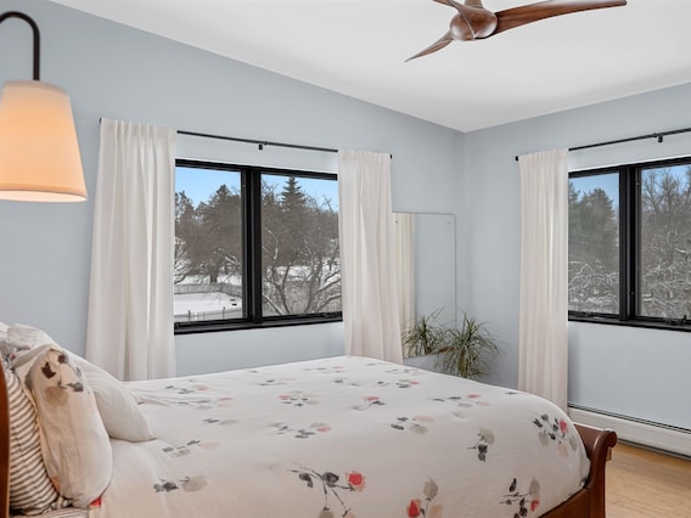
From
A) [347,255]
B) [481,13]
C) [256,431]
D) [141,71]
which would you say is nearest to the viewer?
[256,431]

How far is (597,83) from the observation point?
12.6 ft

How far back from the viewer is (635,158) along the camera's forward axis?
400 cm

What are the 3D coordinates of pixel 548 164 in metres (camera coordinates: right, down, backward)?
(1.60, -0.75, -4.44)

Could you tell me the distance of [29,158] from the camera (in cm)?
155

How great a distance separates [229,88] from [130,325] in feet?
5.59

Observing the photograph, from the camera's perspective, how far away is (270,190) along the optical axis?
166 inches

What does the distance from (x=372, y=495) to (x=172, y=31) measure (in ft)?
9.99

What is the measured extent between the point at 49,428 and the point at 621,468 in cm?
337

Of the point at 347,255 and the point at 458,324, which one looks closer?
the point at 347,255

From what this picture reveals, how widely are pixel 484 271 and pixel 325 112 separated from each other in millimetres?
2042

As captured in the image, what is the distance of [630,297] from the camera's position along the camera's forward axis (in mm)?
4134

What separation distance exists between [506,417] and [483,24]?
1.60 m

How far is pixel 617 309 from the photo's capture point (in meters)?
4.23

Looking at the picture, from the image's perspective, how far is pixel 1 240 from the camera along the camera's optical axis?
314 centimetres

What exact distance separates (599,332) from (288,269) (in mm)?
2393

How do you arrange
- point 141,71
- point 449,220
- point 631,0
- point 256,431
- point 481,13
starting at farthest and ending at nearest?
point 449,220
point 141,71
point 631,0
point 481,13
point 256,431

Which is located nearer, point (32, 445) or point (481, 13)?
point (32, 445)

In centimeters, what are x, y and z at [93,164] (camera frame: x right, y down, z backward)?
(-149, -56, -339)

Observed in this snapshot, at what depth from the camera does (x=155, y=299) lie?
3527 millimetres

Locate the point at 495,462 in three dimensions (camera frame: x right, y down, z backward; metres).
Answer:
(0.53, 0.72, -1.99)

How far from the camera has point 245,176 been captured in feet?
13.5
